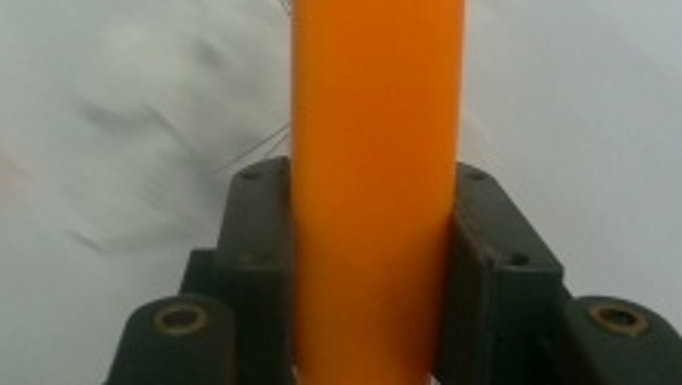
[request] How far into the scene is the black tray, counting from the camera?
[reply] black tray not found
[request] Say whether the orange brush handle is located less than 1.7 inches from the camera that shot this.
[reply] no
